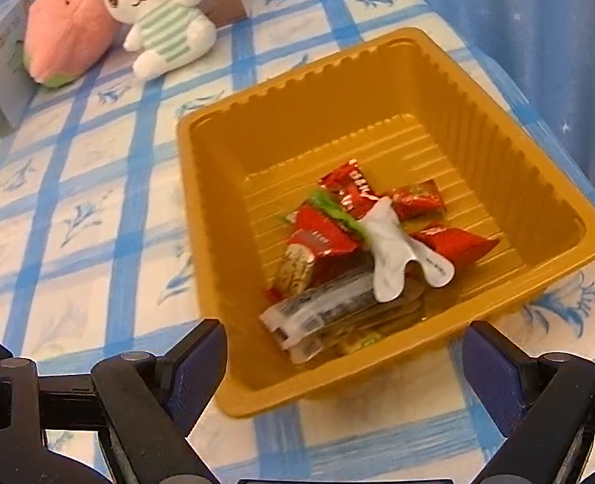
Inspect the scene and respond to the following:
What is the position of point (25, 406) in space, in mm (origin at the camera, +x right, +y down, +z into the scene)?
(-43, 26, 76)

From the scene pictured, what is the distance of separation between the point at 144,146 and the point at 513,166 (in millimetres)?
370

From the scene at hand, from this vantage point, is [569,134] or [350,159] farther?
[569,134]

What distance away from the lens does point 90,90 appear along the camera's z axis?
686 millimetres

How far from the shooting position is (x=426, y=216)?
1.207 feet

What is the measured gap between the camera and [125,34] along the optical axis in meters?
0.769

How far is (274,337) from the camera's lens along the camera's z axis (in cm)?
33.0

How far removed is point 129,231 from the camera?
46.6cm

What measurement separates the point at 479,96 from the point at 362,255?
13.2cm

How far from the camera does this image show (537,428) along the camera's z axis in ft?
0.231

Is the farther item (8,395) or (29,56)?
(29,56)

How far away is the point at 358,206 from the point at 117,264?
0.682 feet

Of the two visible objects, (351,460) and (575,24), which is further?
(575,24)

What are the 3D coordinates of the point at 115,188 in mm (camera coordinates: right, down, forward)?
(-178, -50, 514)

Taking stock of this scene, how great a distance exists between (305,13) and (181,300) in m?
0.406

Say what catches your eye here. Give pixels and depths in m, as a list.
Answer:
- tray (519, 181): 0.307 m

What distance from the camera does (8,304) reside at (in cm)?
45.6

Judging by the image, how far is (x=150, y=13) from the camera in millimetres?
581
